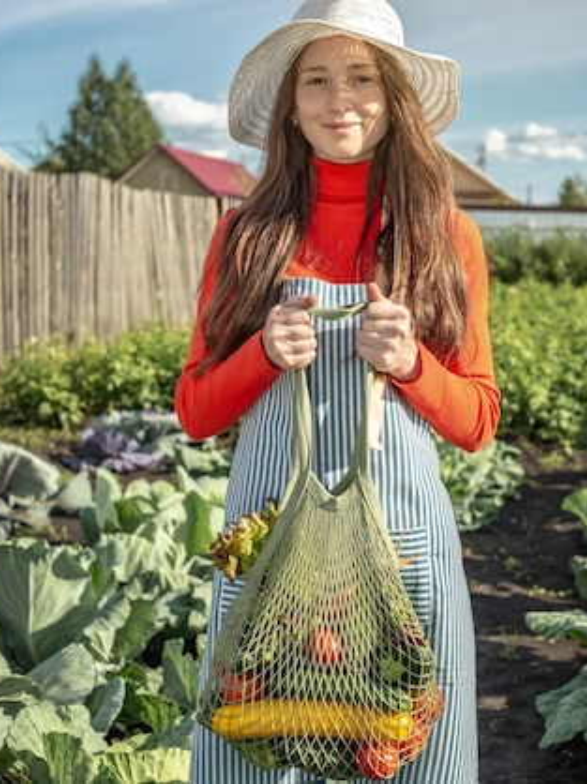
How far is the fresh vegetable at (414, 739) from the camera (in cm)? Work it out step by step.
Endpoints: (427, 724), (401, 760)
Actual size ≈ 6.5 cm
Size in the image = √((427 - 401)² + (760 - 724)²) = 44 px
Focal length ≈ 1260 px
Depth = focal length × actual size / size in the image = 1260 × 6.5 / 44 = 186.1 cm
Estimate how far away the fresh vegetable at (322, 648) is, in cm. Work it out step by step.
Endpoints: (323, 626), (324, 666)
Actual size ≈ 5.7 cm
Size in the image = √((324 - 323)² + (666 - 626)²) = 40 px
Depth = focal length × actual size / size in the image = 1260 × 5.7 / 40 = 179.6 cm
